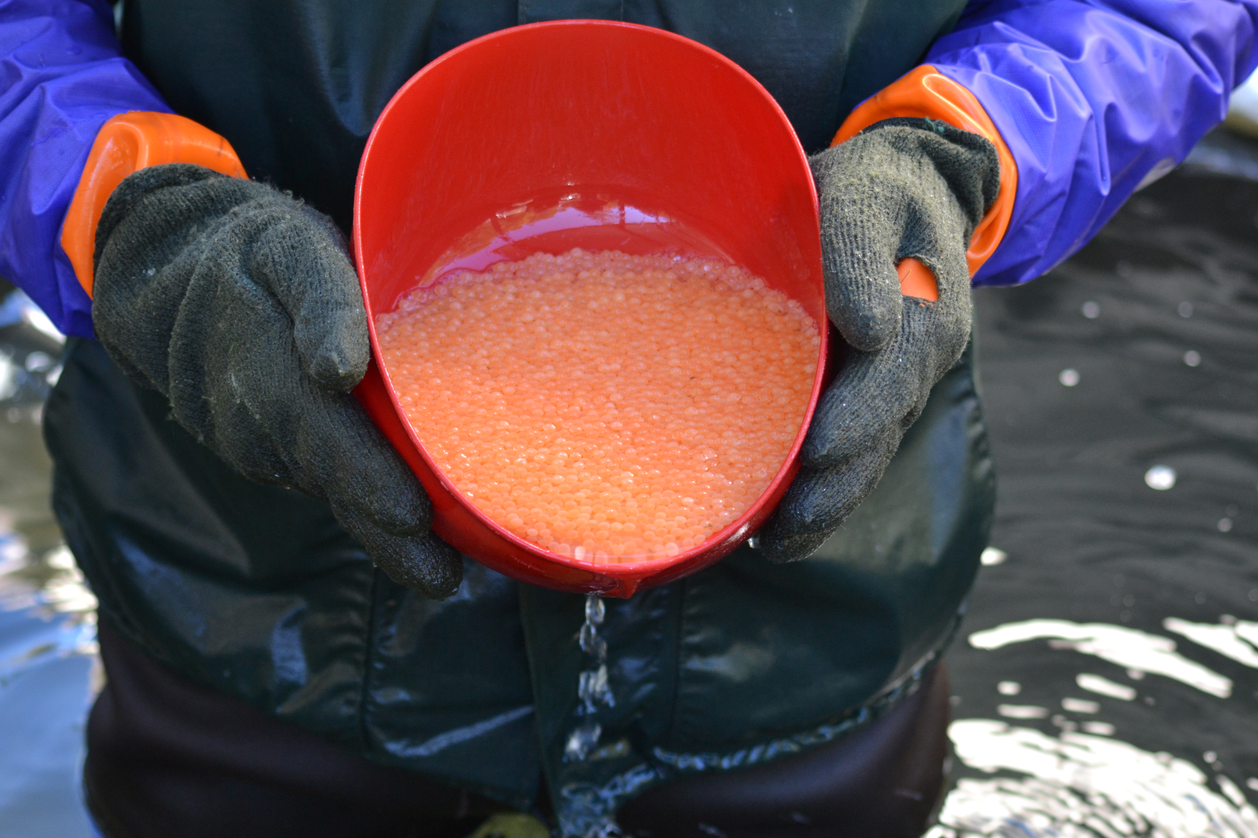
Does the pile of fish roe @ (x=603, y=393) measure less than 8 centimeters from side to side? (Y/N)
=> N
